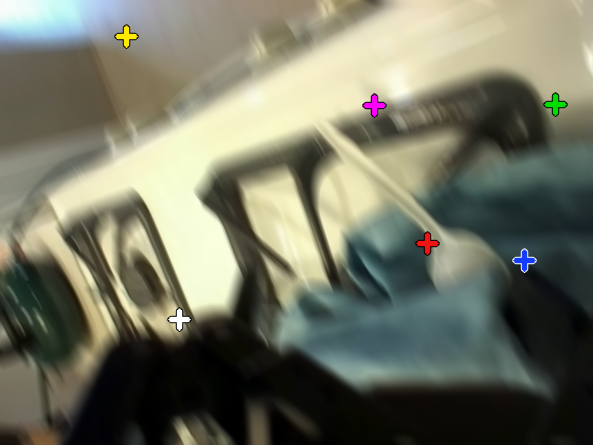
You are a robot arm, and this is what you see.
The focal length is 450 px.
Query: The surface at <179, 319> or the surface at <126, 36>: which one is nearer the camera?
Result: the surface at <179, 319>
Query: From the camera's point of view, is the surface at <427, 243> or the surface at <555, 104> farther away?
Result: the surface at <427, 243>
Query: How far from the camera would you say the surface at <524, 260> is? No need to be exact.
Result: around 18 centimeters
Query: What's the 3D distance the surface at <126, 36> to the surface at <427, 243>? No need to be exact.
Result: around 250 centimeters
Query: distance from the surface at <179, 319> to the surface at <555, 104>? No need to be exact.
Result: around 48 centimeters
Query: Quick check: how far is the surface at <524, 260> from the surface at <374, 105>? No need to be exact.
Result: around 12 centimeters
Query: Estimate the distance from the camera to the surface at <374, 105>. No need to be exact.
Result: around 26 centimeters
